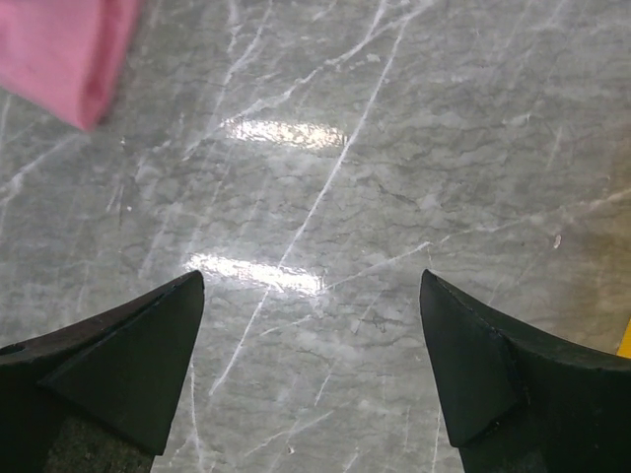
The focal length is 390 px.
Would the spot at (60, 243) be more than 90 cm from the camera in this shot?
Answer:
no
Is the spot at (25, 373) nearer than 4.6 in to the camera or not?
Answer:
yes
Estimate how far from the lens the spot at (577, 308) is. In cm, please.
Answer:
25.7 cm
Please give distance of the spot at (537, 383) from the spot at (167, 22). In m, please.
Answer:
0.339 m
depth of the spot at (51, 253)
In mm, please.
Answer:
353 mm
